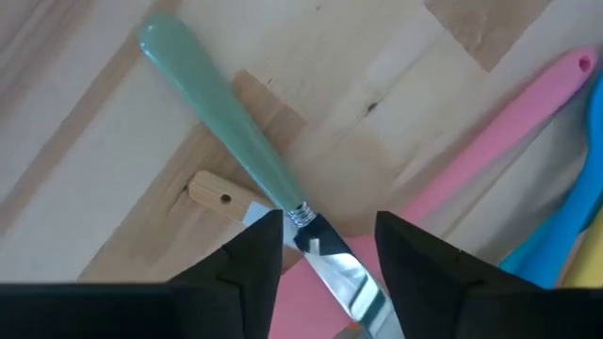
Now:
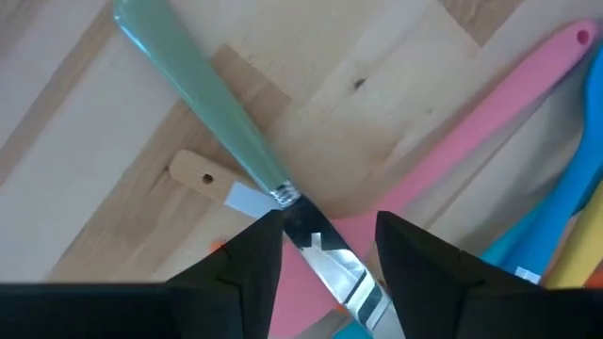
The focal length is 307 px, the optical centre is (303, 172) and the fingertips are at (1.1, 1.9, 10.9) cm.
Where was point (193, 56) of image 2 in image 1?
[213, 81]
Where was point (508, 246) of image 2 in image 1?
[518, 262]
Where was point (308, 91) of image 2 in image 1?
[323, 115]
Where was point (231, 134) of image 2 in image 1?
[250, 156]
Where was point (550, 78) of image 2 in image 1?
[554, 104]
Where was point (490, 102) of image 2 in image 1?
[497, 126]
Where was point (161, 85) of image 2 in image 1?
[182, 108]
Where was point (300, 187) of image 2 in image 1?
[316, 206]
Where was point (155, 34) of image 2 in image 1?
[178, 60]
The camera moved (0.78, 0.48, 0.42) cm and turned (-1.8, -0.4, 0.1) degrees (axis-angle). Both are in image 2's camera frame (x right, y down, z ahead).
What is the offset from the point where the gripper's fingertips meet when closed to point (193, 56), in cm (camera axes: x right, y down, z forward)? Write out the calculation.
Same point in image 1: (213, 81)
Lens distortion: small
Without the rotation = (213, 81) rotated by (1.8, 0.4, -0.1) degrees = (214, 71)
Disparity in x = 214 - 193 = 21 px
Pixels from centre = 214 - 303 = -89 px
Depth = (focal length * move right - pixels from centre * move ahead) / disparity = (307 * 0.78 - (-89) * 0.42) / 21 = (239.46 - (-37.38)) / 21 = 276.84 / 21 = 13.2 cm
Right of the camera = (x - centre x) * depth / focal length = (193 - 303) * 13.2 / 307 = -4.7 cm
Down from the camera = (y - centre y) * depth / focal length = (56 - 172) * 13.2 / 307 = -5.0 cm
Offset = (right, down, depth) - fingertips = (-4.7, -5.0, 13.2) - (1.1, 1.9, 10.9) = (-5.8, -6.9, 2.3) cm
Between the fingers? no
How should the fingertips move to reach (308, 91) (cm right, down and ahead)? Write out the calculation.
Same point in image 1: (323, 115)
Lens distortion: small
Without the rotation = (323, 115) rotated by (1.8, 0.4, -0.1) degrees = (325, 105)
Disparity in x = 325 - 308 = 17 px
Pixels from centre = 325 - 303 = 22 px
Depth = (focal length * move right - pixels from centre * move ahead) / disparity = (307 * 0.78 - 22 * 0.42) / 17 = (239.46 - 9.24) / 17 = 230.22 / 17 = 13.5 cm
Right of the camera = (x - centre x) * depth / focal length = (308 - 303) * 13.5 / 307 = 0.2 cm
Down from the camera = (y - centre y) * depth / focal length = (91 - 172) * 13.5 / 307 = -3.6 cm
Offset = (right, down, depth) - fingertips = (0.2, -3.6, 13.5) - (1.1, 1.9, 10.9) = (-0.9, -5.5, 2.6) cm
Between the fingers? no
